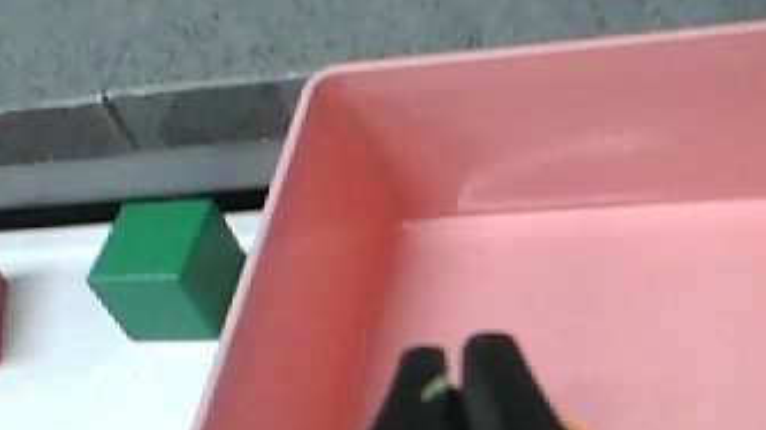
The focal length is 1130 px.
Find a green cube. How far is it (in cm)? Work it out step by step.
Pixel: (164, 277)
Edges: (165, 201), (165, 339)
Span in the image = 339 - 201 = 138 px
Real span ≈ 6.5 cm
Distance from the camera = focal length × real span / span in the image = 1130 × 6.5 / 138 = 53.2 cm
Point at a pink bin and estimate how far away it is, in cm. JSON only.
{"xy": [679, 212], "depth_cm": 52.3}
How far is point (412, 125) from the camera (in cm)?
51.1
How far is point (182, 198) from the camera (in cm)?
59.8
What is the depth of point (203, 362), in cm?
53.2
